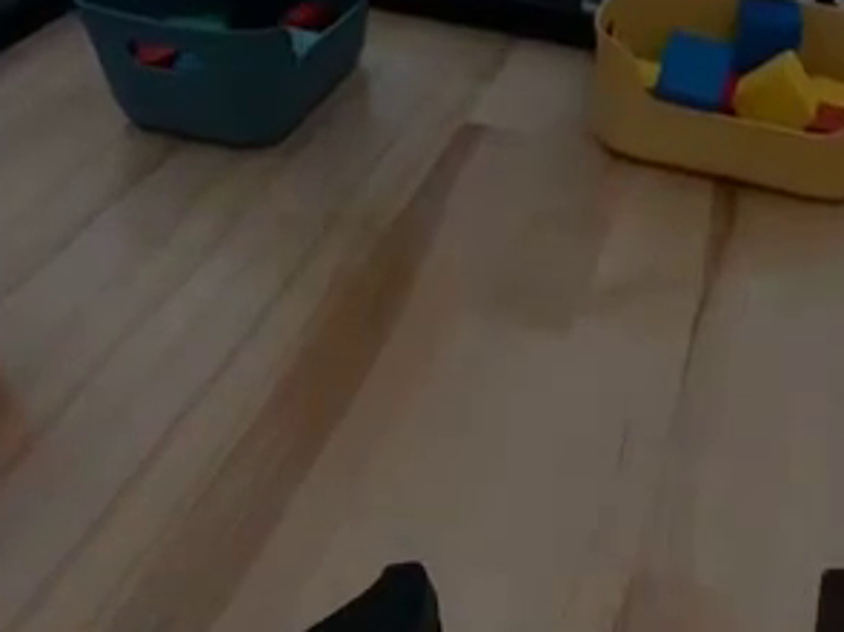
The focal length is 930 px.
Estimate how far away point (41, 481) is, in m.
0.289
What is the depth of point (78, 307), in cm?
34.8
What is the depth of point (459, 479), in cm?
30.7
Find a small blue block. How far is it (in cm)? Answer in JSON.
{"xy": [696, 61], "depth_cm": 43.1}
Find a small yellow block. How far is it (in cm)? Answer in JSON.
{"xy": [776, 101], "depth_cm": 44.0}
